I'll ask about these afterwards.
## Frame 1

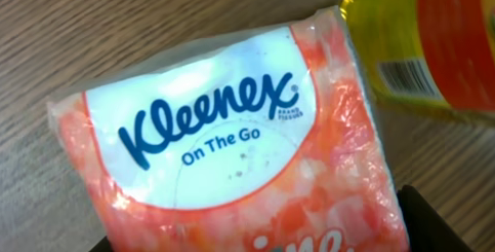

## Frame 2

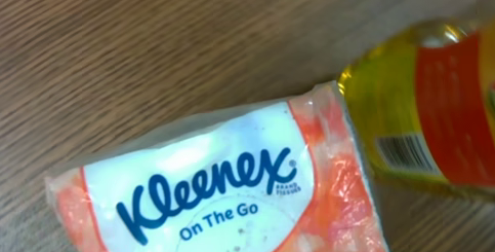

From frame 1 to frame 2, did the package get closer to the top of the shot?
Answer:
no
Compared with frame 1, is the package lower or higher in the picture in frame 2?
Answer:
lower
